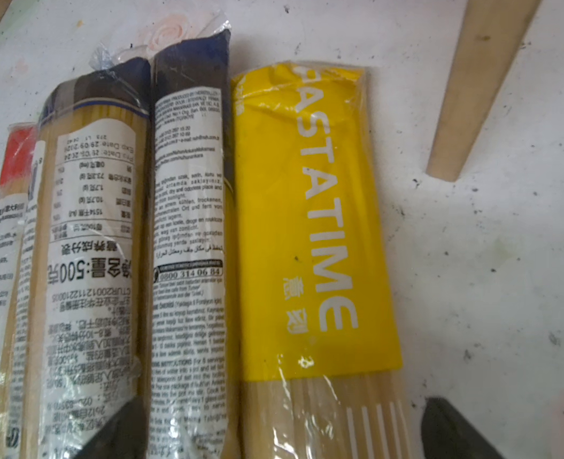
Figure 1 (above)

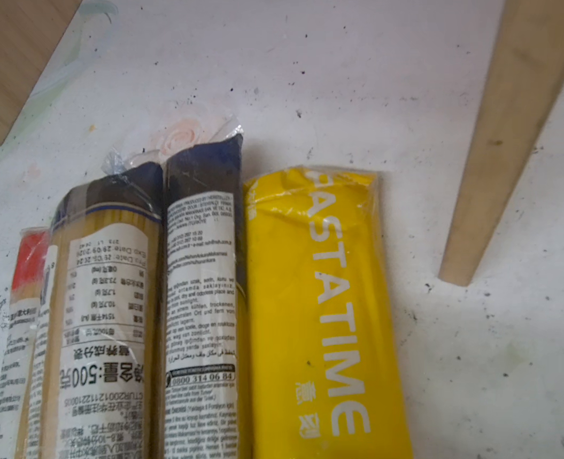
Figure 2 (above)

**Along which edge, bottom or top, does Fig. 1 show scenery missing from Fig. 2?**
bottom

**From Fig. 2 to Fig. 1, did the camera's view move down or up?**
down

